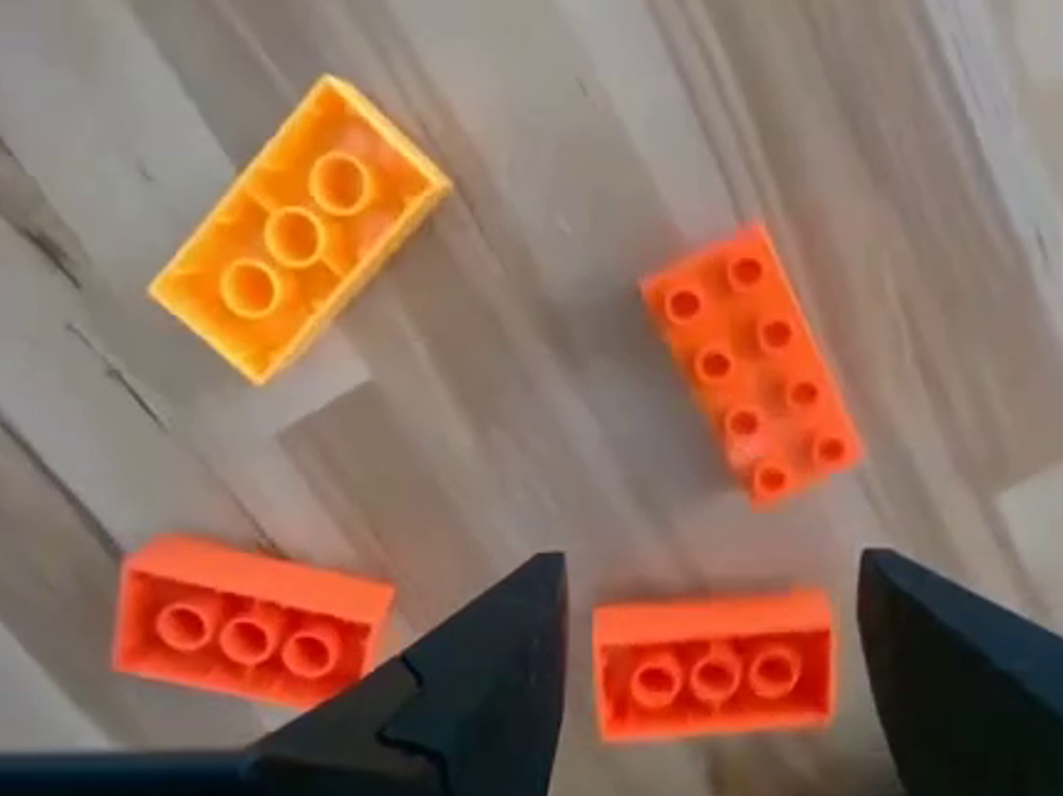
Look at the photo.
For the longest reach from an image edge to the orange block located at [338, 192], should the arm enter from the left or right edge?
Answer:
right
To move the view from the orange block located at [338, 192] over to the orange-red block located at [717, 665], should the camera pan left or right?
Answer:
right
